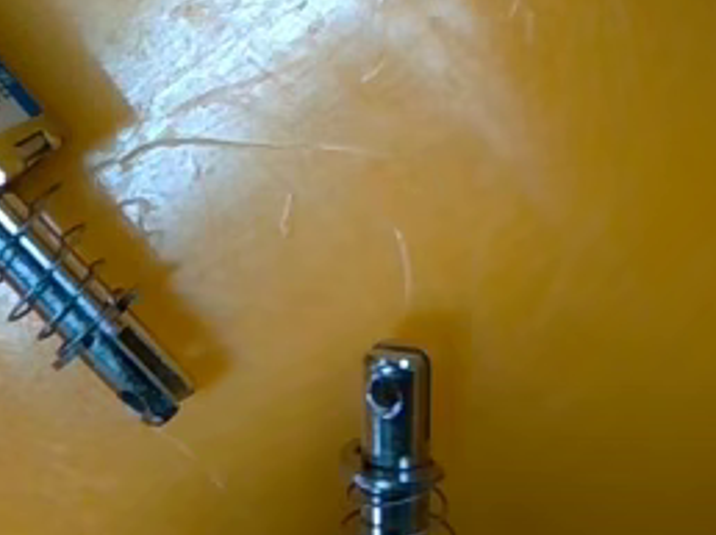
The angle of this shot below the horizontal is 69 degrees.
